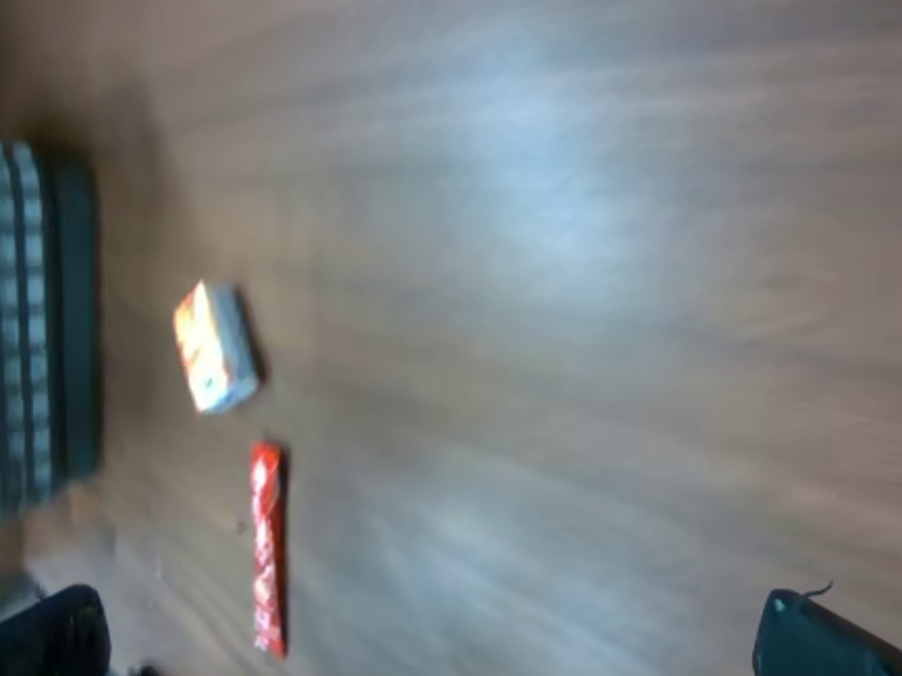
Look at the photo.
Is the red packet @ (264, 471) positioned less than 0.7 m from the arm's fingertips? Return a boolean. true
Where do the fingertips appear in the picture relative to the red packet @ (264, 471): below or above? below
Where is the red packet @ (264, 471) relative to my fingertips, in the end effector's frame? 0.112 m left / 0.171 m down / 0.304 m forward
